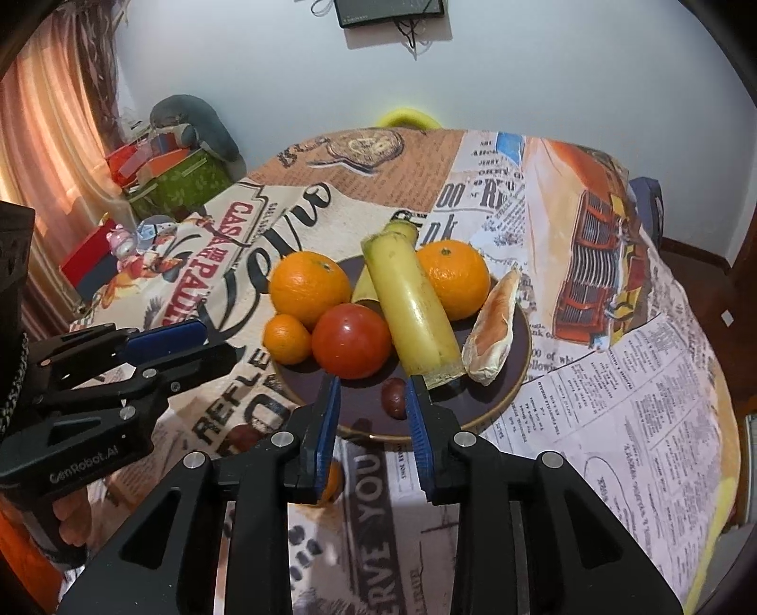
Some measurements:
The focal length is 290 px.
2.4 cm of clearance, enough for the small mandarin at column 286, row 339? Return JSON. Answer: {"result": false}
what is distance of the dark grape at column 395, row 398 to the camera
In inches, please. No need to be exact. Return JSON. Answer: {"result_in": 6}
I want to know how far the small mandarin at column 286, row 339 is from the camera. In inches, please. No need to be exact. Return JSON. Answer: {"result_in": 7}
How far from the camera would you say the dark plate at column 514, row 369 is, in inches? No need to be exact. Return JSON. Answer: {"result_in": 7}
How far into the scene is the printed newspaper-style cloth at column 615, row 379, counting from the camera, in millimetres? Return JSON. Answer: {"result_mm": 154}
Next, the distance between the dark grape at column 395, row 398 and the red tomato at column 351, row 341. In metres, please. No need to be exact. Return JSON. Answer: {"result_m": 0.04}
